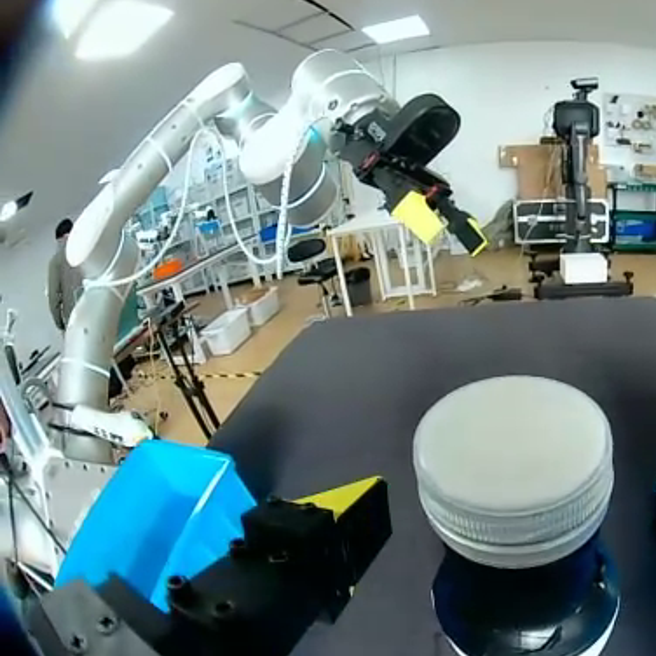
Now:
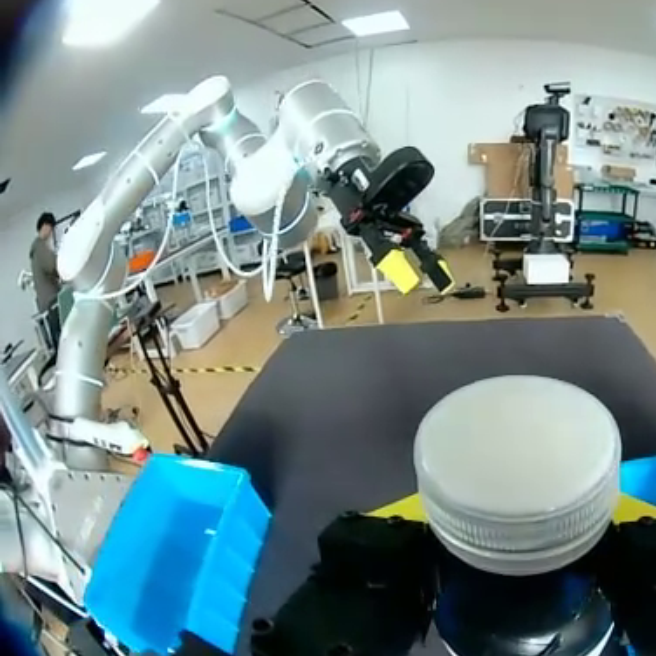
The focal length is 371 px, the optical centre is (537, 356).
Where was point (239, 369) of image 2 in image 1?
hidden
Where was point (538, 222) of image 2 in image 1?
[573, 220]
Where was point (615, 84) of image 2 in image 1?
[641, 82]
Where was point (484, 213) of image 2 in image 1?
[517, 216]
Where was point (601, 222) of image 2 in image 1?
[636, 222]
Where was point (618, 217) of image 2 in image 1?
[653, 216]
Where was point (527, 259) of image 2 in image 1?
[564, 259]
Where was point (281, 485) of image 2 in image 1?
[280, 477]
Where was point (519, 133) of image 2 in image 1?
[548, 133]
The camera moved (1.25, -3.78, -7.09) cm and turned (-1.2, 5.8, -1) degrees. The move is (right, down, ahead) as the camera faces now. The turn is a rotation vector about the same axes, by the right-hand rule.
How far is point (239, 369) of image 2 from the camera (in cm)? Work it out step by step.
Match in image 1: hidden, so can't triangulate
Estimated depth ≈ 169.9 cm
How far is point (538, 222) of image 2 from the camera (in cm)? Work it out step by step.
Match in image 1: (573, 220)
Lens distortion: too large to triangulate
Estimated depth ≈ 240.9 cm
